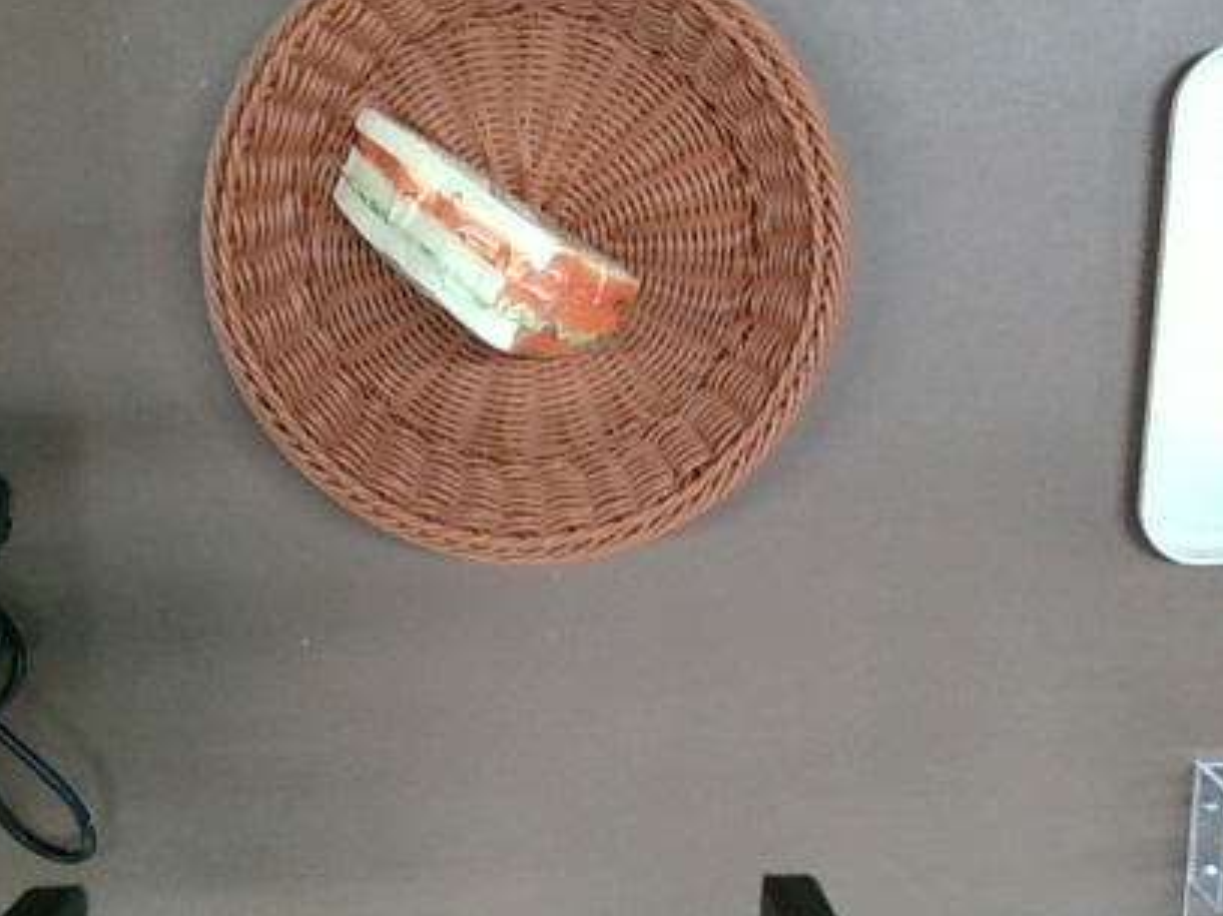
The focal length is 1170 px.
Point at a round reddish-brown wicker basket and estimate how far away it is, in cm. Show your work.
Pixel: (304, 421)
Opposite edges: (202, 237), (845, 237)
Size in the image = 845 − 202 = 643 px
Physical size ≈ 29.5 cm
Depth = focal length × physical size / size in the image = 1170 × 29.5 / 643 = 53.7 cm
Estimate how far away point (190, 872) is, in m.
0.651
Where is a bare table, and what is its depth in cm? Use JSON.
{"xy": [530, 782], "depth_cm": 64.2}
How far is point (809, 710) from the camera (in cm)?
63.6
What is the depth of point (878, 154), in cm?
57.6
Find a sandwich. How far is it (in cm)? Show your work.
Pixel: (482, 232)
Opposite edges: (345, 168), (600, 336)
Size in the image = √((600 − 345)² + (336 − 168)²) = 305 px
Physical size ≈ 14.4 cm
Depth = focal length × physical size / size in the image = 1170 × 14.4 / 305 = 55.2 cm
